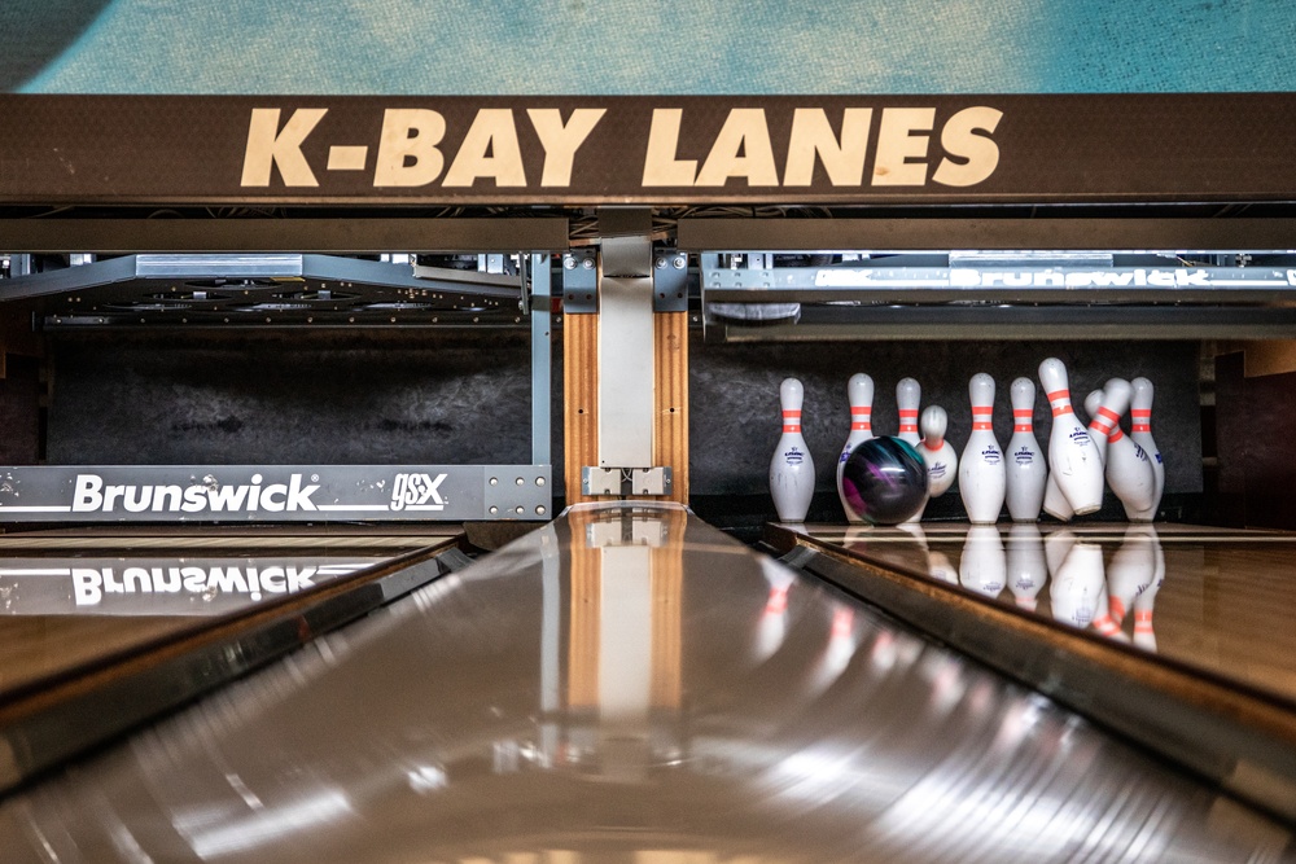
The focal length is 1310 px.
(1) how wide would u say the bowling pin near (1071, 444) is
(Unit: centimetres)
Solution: A gripper closing on the bowling pin near (1071, 444) needs an opening of about 11.3 centimetres.
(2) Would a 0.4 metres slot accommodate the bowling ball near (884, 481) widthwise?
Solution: yes
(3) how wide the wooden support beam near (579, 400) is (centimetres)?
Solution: In reality, the wooden support beam near (579, 400) is 8.3 centimetres wide.
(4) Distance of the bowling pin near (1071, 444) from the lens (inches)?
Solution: From the lens, the bowling pin near (1071, 444) is about 128.0 inches away.
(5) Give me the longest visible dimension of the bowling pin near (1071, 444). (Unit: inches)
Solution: Measured end to end, the bowling pin near (1071, 444) is approximately 15.6 inches.
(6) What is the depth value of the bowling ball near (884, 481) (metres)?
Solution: Relative to the camera, the bowling ball near (884, 481) sits at a depth of 3.012 metres.
